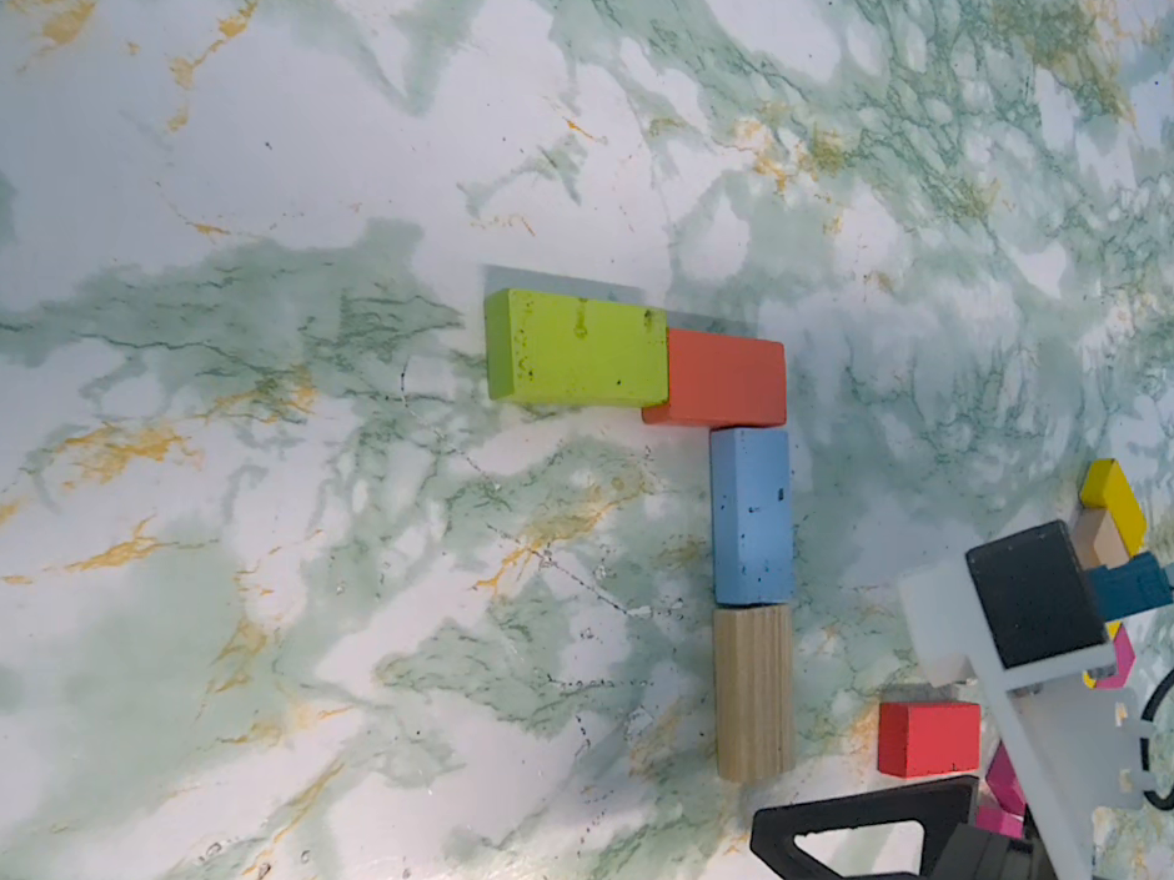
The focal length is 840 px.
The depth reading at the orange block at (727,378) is 0.299m.
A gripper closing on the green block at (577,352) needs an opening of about 0.031m.
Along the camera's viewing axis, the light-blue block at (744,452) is 0.305m out.
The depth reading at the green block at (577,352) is 0.259m.
